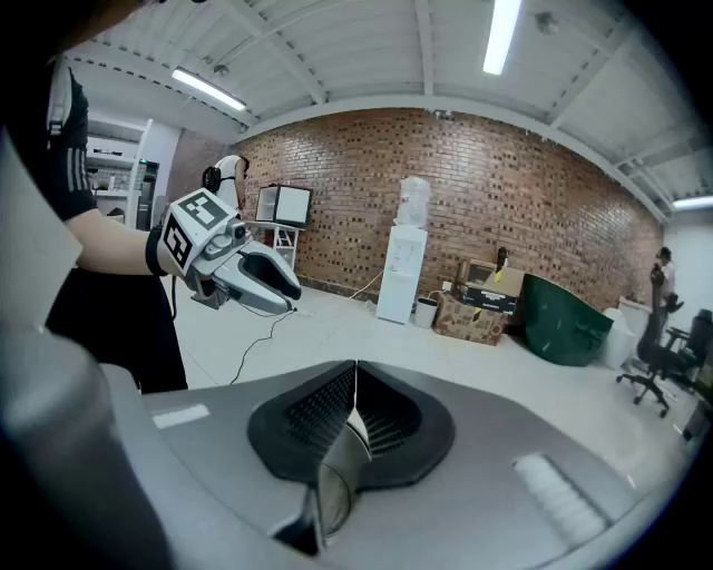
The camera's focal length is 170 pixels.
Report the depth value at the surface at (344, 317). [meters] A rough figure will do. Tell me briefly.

About 1.4 m.

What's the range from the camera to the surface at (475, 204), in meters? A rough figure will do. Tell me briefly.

1.4 m from the camera.

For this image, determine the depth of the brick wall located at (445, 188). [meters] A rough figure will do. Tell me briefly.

Somewhere near 1.5 m.

